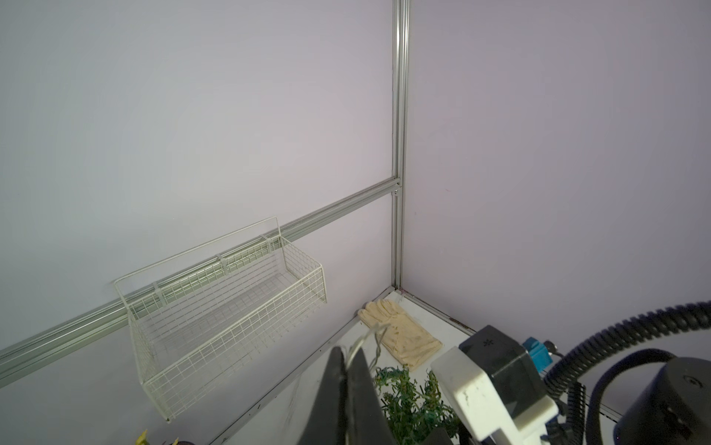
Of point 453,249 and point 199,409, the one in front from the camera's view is point 199,409.
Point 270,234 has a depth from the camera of 52 cm.
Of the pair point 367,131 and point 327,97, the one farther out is point 367,131.
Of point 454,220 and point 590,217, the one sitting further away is point 454,220.
